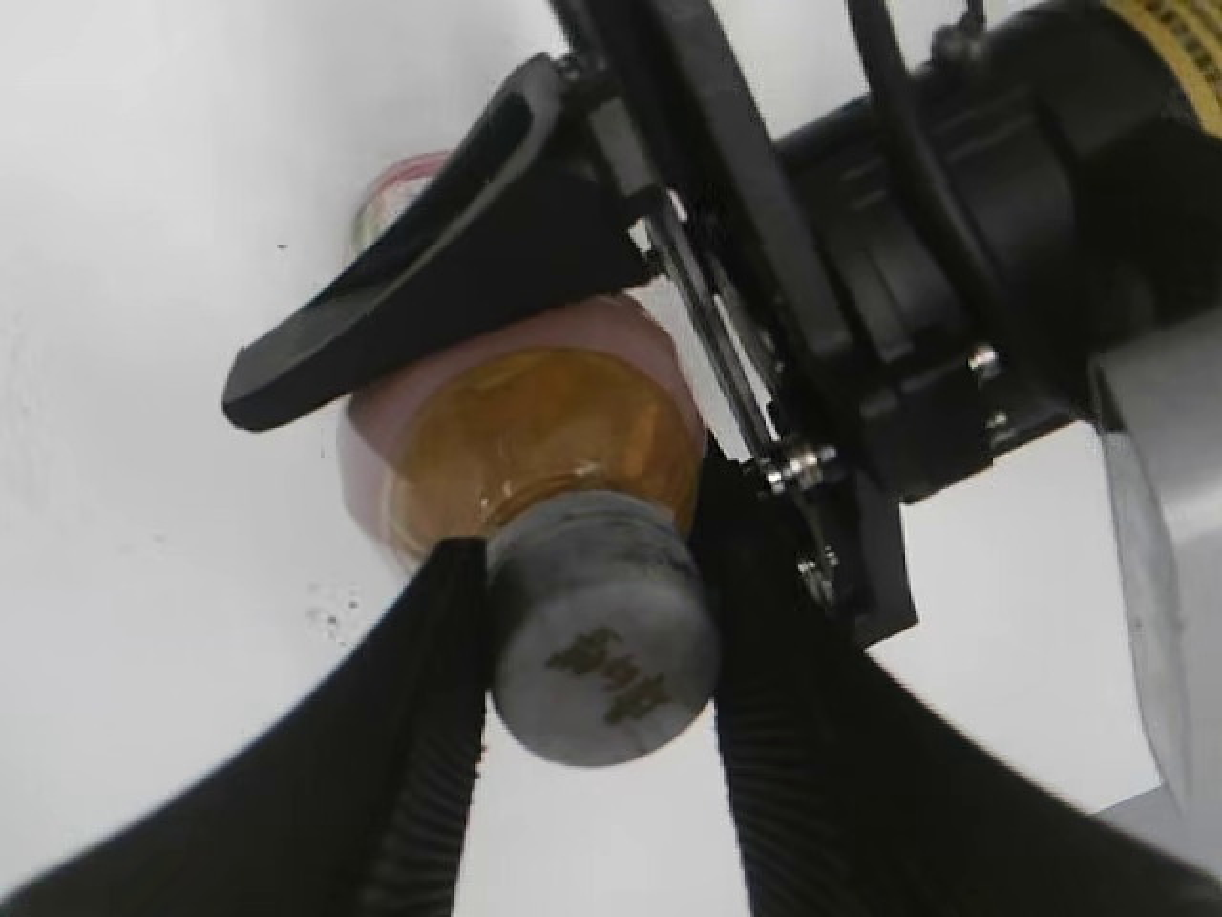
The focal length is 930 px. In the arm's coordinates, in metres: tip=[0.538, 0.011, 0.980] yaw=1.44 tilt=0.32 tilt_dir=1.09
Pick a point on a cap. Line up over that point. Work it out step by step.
Cap: pixel (602, 652)
Going straight down, the gripper lands at: (606, 619)
Offset right in the picture ≈ -0.005 m
Offset up in the picture ≈ 0.008 m (measured in the arm's xy plane; from this camera angle, the point appears below the landing spot)
Picture right, in the arm's axes = (cos(yaw), sin(yaw)) = (cos(1.44), sin(1.44)) = (0.130, 0.991)
Picture up, in the arm's axes = (-sin(yaw), cos(yaw)) = (-0.991, 0.130)
Move = offset right · picture right + offset up · picture up = -0.005 · (0.130, 0.991) + 0.008 · (-0.991, 0.130) = (-0.009, -0.004) m
Target = tip + move = (0.538, 0.011) + (-0.009, -0.004) = (0.529, 0.007) m
Length of the move = √((-0.009)² + (-0.004)²) = 0.010 m
Lined up already (within 0.02 m)? 0.010 < 0.02, so yes
